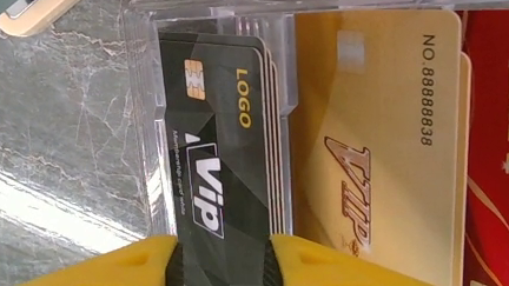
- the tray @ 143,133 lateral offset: 0.029 m to the left
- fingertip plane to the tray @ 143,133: 0.072 m
